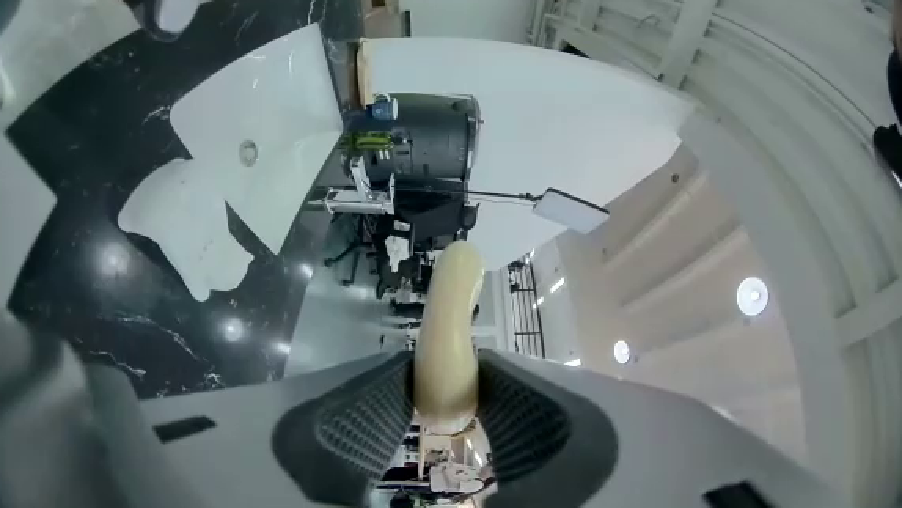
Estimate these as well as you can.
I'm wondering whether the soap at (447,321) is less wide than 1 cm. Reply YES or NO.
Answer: NO
